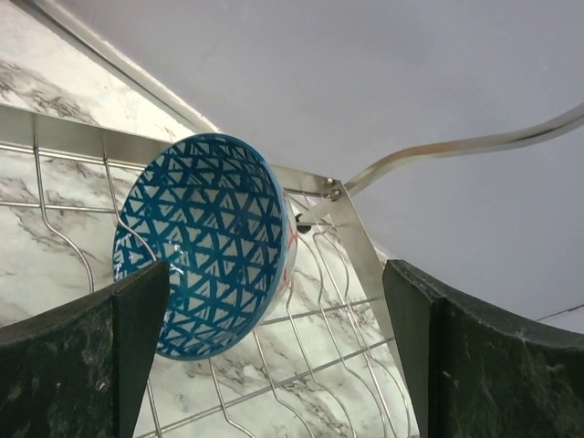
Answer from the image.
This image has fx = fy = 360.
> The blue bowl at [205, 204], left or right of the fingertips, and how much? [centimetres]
4.8 centimetres left
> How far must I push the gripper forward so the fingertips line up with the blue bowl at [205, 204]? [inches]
2.9 inches
